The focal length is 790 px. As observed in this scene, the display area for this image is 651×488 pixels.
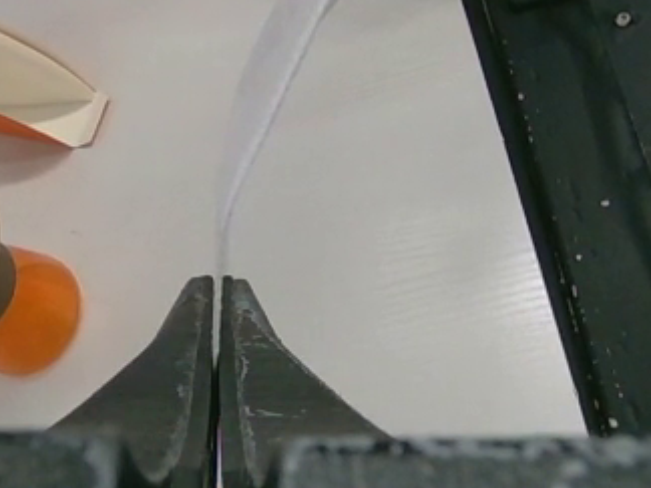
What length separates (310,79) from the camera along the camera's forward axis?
1.885ft

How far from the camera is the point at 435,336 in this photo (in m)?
0.492

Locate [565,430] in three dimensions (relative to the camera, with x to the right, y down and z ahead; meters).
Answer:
(0.132, 0.103, 0.460)

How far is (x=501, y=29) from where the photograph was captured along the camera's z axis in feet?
1.812

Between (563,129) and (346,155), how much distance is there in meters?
0.140

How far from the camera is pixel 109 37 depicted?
2.075 feet

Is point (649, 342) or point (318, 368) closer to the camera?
point (649, 342)

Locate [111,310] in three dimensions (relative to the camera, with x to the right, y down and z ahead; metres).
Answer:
(-0.152, 0.047, 0.546)

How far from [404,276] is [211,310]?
1.268 ft

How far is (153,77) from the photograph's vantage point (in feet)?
1.993

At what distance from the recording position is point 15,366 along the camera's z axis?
1.741 ft

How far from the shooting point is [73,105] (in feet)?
1.988

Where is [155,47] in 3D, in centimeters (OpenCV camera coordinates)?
(-13.8, -16.0, 61.8)

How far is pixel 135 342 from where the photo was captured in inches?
20.99

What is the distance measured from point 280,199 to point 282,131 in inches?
2.10

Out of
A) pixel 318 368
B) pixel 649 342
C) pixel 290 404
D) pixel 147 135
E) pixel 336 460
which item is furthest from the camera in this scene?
pixel 147 135

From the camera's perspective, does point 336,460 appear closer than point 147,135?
Yes

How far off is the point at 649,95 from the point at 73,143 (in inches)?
16.02

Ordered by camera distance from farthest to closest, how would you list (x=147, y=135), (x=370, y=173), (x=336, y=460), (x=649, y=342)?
(x=147, y=135) > (x=370, y=173) > (x=649, y=342) > (x=336, y=460)

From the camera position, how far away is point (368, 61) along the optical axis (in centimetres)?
57.0

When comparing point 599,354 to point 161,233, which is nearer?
point 599,354

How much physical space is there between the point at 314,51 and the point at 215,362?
50.4 centimetres

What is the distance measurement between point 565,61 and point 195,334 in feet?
1.558
